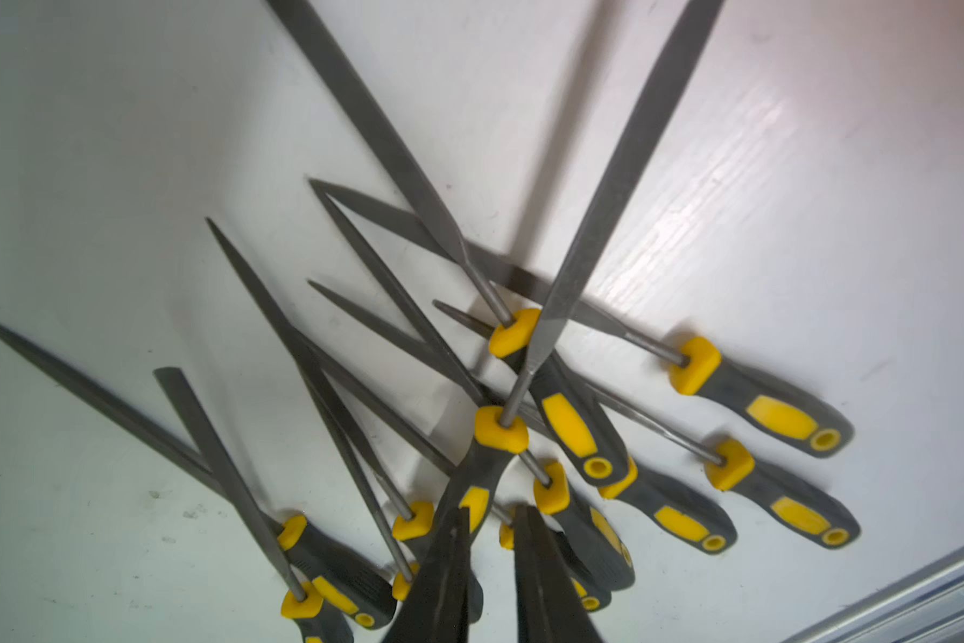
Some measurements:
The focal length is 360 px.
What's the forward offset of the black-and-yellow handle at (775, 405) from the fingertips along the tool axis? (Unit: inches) 1
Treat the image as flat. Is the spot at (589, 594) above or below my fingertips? below
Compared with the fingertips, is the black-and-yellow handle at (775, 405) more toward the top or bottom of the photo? top
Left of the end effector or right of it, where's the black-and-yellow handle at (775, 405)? right
